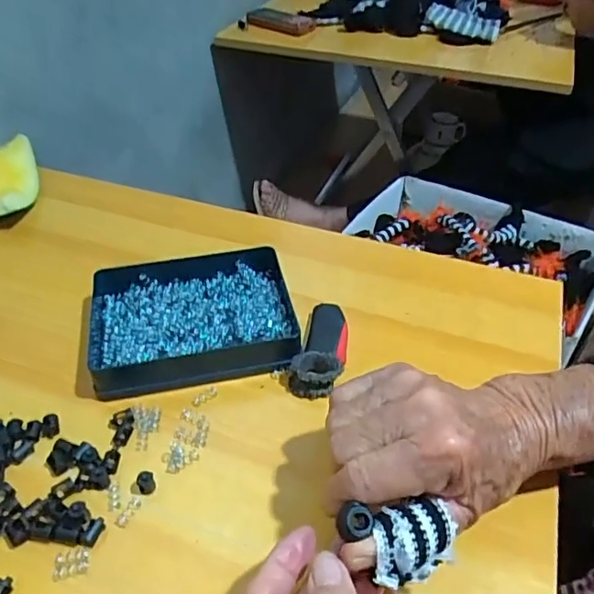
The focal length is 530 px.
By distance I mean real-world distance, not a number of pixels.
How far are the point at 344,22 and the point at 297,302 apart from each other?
0.75 metres

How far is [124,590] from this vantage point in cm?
28.2

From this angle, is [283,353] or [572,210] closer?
[283,353]

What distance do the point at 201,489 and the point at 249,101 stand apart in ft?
3.96

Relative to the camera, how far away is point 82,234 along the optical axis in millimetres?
513

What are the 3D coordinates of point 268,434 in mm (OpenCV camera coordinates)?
(-19, 91, 350)

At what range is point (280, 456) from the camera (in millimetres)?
339

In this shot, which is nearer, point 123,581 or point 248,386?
point 123,581

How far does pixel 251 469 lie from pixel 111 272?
19.6cm

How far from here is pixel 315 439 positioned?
348 mm

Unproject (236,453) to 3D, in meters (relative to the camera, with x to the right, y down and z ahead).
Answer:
(-0.039, 0.100, 0.340)

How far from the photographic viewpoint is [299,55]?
0.93 metres

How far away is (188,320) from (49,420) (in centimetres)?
11.8

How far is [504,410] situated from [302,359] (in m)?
0.14

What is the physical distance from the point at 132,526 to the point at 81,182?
0.40 meters

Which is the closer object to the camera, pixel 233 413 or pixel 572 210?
pixel 233 413

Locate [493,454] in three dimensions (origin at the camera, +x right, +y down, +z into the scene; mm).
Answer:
(94, 75, 255)

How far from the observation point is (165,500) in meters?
0.32

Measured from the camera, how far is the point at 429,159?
1288 millimetres

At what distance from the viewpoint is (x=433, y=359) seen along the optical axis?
398 millimetres

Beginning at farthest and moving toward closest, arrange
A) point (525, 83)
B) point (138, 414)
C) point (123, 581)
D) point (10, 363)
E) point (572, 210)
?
point (572, 210) > point (525, 83) > point (10, 363) > point (138, 414) > point (123, 581)

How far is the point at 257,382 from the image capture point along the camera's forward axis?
379mm

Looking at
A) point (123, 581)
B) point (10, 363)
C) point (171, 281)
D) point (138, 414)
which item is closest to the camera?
point (123, 581)
